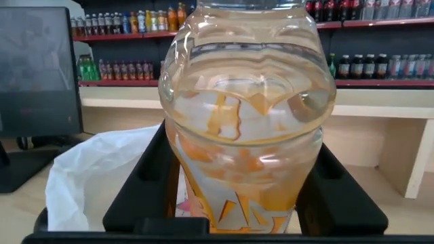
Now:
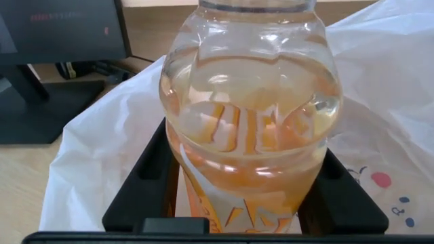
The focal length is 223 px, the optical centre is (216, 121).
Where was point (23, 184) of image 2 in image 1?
out of view
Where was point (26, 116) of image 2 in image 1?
out of view
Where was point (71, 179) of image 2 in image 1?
[57, 174]
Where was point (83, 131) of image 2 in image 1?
[62, 158]
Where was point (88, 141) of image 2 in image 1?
[64, 162]
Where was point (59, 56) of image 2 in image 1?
[33, 132]
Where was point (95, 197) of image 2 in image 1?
[65, 181]
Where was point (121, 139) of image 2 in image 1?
[77, 162]
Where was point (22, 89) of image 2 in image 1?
out of view
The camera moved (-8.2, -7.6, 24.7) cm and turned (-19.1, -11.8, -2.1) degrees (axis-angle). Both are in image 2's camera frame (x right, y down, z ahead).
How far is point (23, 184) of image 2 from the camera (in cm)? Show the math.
Match in image 1: out of view, so can't triangulate
Estimated depth: about 28.5 cm
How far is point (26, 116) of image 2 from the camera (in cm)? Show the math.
Match in image 1: out of view, so can't triangulate
Estimated depth: about 39.8 cm
